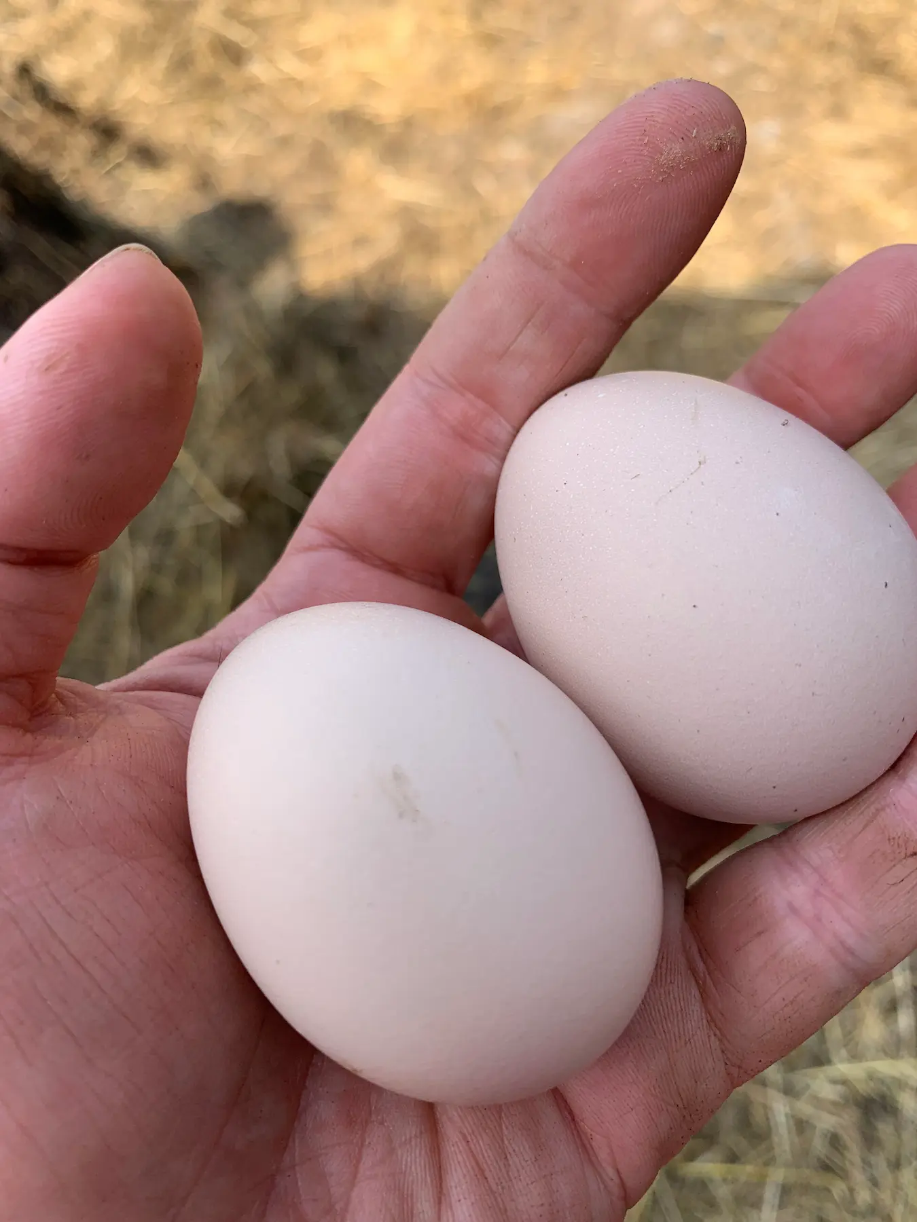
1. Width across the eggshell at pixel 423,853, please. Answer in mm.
Roughly 42 mm.
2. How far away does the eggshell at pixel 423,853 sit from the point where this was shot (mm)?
Roughly 132 mm.
